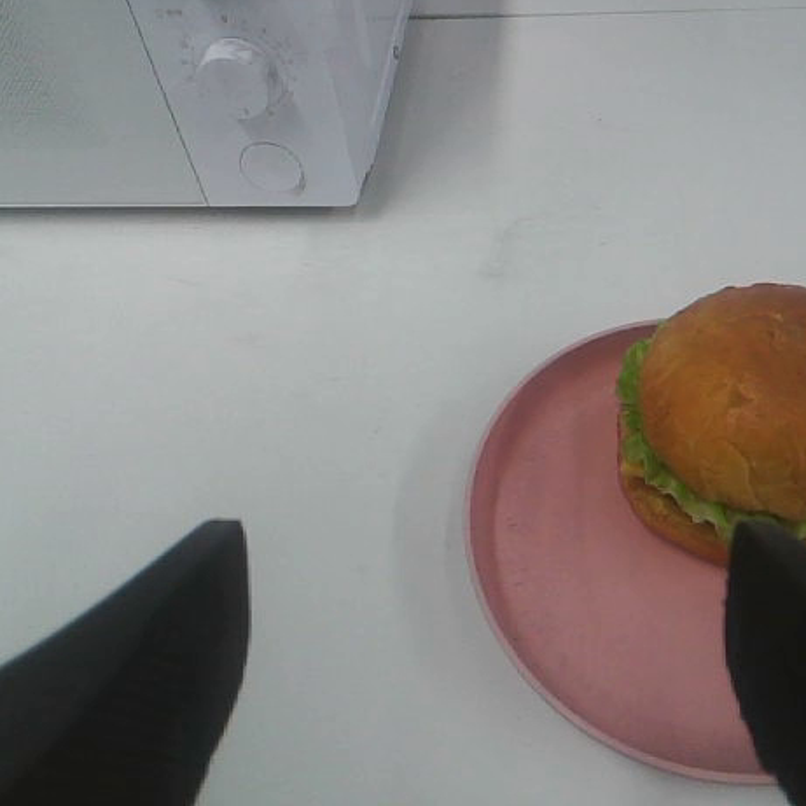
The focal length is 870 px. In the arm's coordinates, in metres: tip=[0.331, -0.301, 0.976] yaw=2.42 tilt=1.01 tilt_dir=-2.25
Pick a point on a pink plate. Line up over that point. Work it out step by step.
Pink plate: pixel (553, 560)
Where the gripper would land: below the picture
Offset right in the picture ≈ 0.018 m
Offset up in the picture ≈ 0.109 m
Picture right, in the arm's axes = (cos(yaw), sin(yaw)) = (cos(2.42), sin(2.42)) = (-0.751, 0.661)
Picture up, in the arm's axes = (-sin(yaw), cos(yaw)) = (-0.661, -0.751)
Move = offset right · picture right + offset up · picture up = 0.018 · (-0.751, 0.661) + 0.109 · (-0.661, -0.751) = (-0.086, -0.070) m
Target = tip + move = (0.331, -0.301) + (-0.086, -0.070) = (0.245, -0.371) m
Distance to move = √((-0.086)² + (-0.070)²) = 0.111 m
Already lined up (within 0.02 m)? 0.111 ≥ 0.02, so no
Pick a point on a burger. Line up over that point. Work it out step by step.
Burger: pixel (770, 415)
Where the gripper would land: below the picture
Offset right in the picture ≈ 0.097 m
Offset up in the picture ≈ 0.128 m
Picture right, in the arm's axes = (cos(yaw), sin(yaw)) = (cos(2.42), sin(2.42)) = (-0.751, 0.661)
Picture up, in the arm's axes = (-sin(yaw), cos(yaw)) = (-0.661, -0.751)
Move = offset right · picture right + offset up · picture up = 0.097 · (-0.751, 0.661) + 0.128 · (-0.661, -0.751) = (-0.157, -0.032) m
Target = tip + move = (0.331, -0.301) + (-0.157, -0.032) = (0.174, -0.333) m
Distance to move = √((-0.157)² + (-0.032)²) = 0.160 m
Already lined up (within 0.02 m)? 0.160 ≥ 0.02, so no
